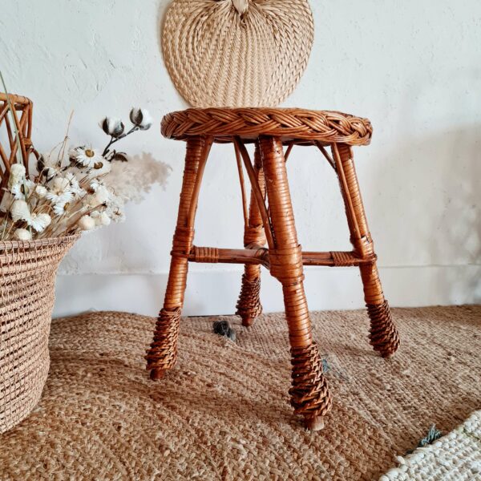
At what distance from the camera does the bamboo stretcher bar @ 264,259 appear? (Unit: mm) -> 1025 millimetres
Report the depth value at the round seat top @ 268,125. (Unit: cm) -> 89.2 centimetres
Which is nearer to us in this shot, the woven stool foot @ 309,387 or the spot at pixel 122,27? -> The woven stool foot @ 309,387
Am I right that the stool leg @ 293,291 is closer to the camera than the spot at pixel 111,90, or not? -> Yes
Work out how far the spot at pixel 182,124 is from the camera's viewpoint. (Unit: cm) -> 95.7 centimetres
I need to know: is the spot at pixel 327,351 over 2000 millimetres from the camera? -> No
